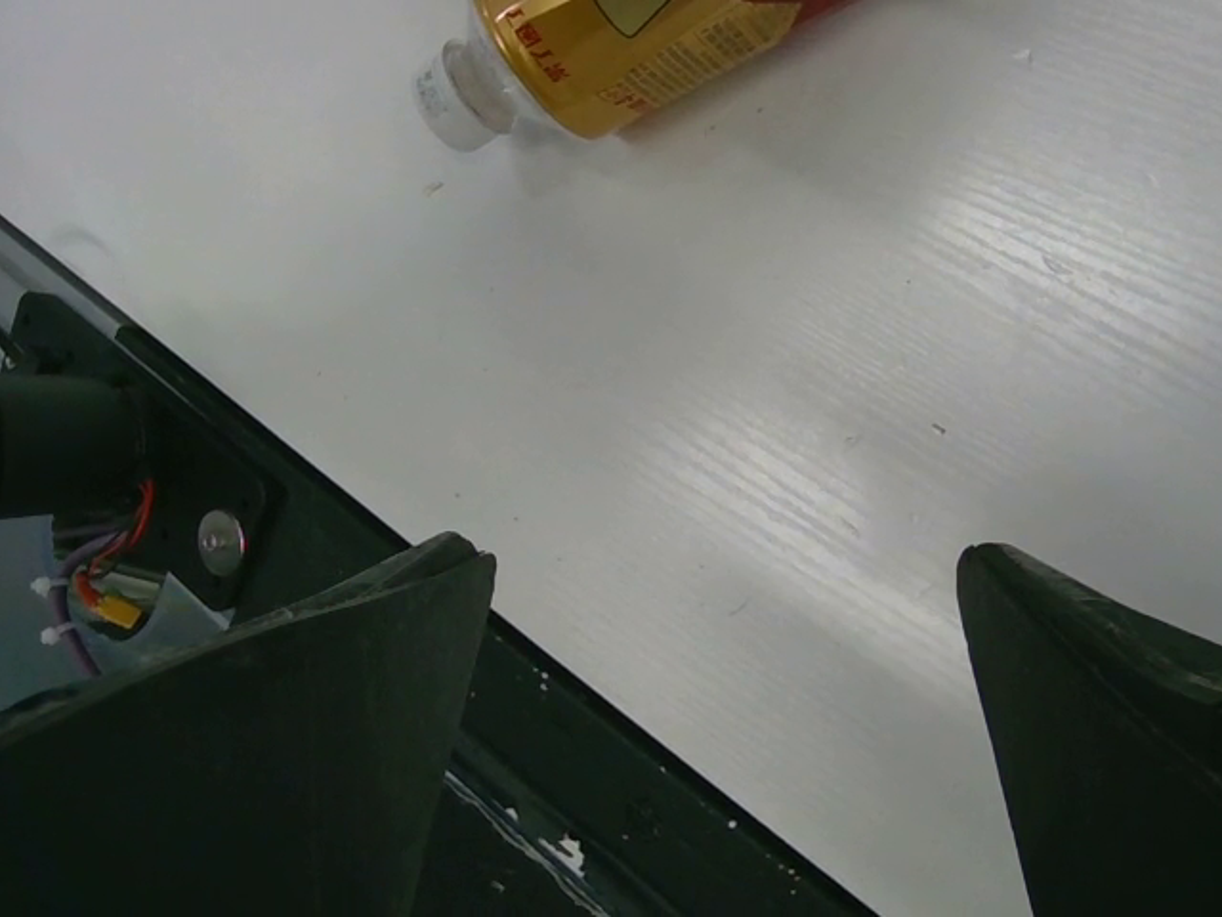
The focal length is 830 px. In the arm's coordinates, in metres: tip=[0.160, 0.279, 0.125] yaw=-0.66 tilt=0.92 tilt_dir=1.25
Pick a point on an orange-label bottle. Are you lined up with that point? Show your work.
Orange-label bottle: at (581, 65)
Where the gripper would land if lowered vertically: (875, 505)
Error right in the picture: about -0.077 m
Error up in the picture: about 0.130 m
Picture right, in the arm's axes = (cos(yaw), sin(yaw)) = (cos(-0.66), sin(-0.66)) = (0.790, -0.613)
Picture up, in the arm's axes = (-sin(yaw), cos(yaw)) = (0.613, 0.790)
Move = error right * picture right + error up * picture up = -0.077 * (0.790, -0.613) + 0.130 * (0.613, 0.790) = (0.019, 0.150) m
New position = tip + move = (0.160, 0.279) + (0.019, 0.150) = (0.179, 0.429) m
Length of the move = sqrt(0.019^2 + 0.150^2) = 0.151 m
Lined up (within 0.02 m)? 0.151 >= 0.02, so no
